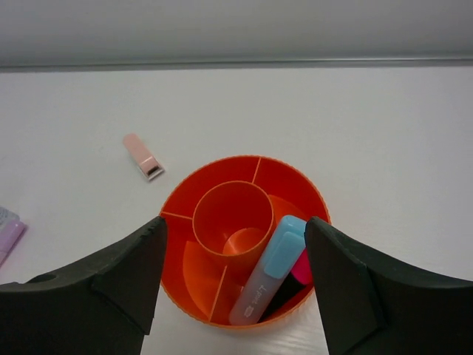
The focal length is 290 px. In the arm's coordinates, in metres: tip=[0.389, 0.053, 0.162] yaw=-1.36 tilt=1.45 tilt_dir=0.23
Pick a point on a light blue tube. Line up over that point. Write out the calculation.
Light blue tube: pixel (270, 278)
Where the gripper would land: (256, 269)
Error right in the image ~ 0.009 m
Error up in the image ~ -0.006 m
Image right, in the arm's axes = (cos(yaw), sin(yaw)) = (cos(-1.36), sin(-1.36)) = (0.209, -0.978)
Image up, in the arm's axes = (-sin(yaw), cos(yaw)) = (0.978, 0.209)
Move = error right * image right + error up * image up = 0.009 * (0.209, -0.978) + (-0.006) * (0.978, 0.209) = (-0.004, -0.010) m
Target = tip + move = (0.389, 0.053) + (-0.004, -0.010) = (0.385, 0.043) m
Length of the move = sqrt((-0.004)**2 + (-0.010)**2) = 0.011 m
Lined up already (within 0.02 m)? 0.011 < 0.02, so yes
